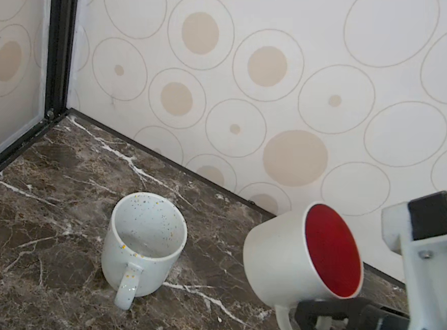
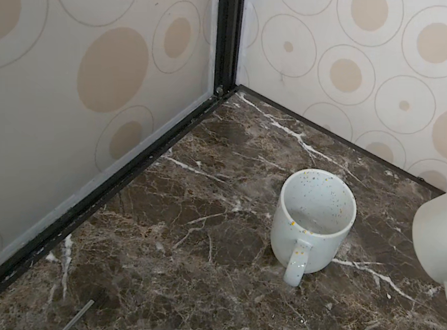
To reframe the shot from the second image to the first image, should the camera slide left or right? right
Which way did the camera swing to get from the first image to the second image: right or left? left
